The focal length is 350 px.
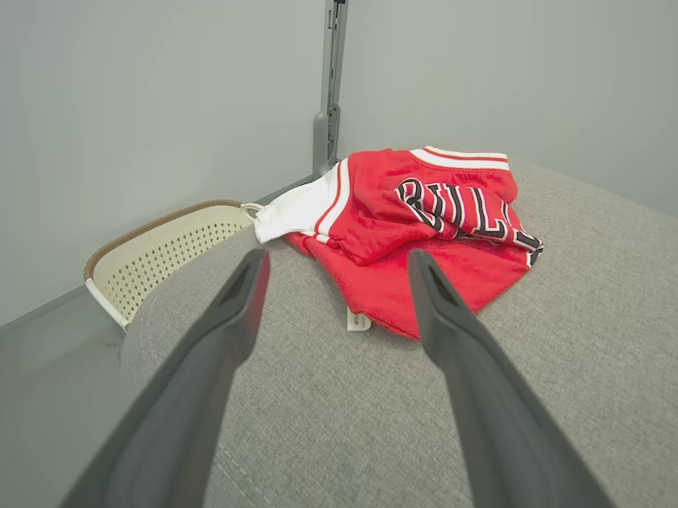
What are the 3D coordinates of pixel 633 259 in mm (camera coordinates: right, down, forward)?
(251, 5, 294)

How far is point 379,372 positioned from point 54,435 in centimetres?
52.2

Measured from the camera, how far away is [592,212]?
1.156 ft

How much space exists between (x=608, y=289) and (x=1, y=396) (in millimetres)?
764

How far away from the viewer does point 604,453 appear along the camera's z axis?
18.1cm

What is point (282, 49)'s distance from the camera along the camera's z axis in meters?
0.665

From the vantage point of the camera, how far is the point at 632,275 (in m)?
0.278

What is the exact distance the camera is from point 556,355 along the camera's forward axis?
0.220 metres

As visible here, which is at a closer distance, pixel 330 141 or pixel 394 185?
pixel 394 185

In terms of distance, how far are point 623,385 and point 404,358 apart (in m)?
0.131

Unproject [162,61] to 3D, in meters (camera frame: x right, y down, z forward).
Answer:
(-0.272, -0.298, 0.508)

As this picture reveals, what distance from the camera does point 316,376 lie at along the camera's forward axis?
21.0 cm

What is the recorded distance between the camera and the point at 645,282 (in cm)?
27.3

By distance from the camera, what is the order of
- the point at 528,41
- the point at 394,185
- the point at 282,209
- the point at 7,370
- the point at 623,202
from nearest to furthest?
the point at 394,185
the point at 282,209
the point at 623,202
the point at 7,370
the point at 528,41

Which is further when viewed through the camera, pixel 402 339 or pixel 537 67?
pixel 537 67

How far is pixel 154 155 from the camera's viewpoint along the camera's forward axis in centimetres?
57.0

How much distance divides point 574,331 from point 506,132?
1.962ft

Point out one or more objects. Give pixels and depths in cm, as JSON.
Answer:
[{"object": "jersey", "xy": [420, 219], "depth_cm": 25.9}]
